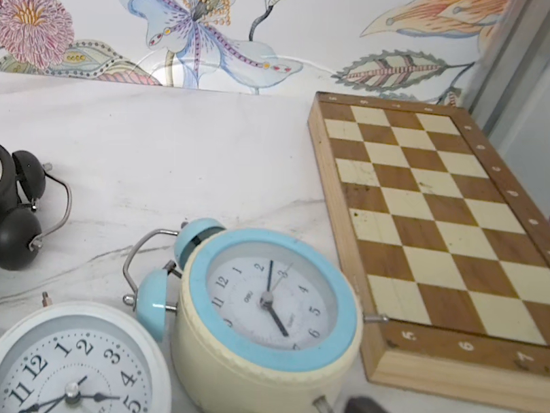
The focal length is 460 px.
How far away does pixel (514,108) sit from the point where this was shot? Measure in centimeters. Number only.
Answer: 52.2
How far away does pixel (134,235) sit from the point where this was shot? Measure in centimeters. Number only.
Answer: 30.1
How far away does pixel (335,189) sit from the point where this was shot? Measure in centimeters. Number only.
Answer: 34.3
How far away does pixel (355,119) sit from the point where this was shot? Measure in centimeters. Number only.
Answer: 40.2
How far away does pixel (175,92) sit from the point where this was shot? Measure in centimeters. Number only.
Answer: 43.9
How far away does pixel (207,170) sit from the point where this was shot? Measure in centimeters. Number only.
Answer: 36.6
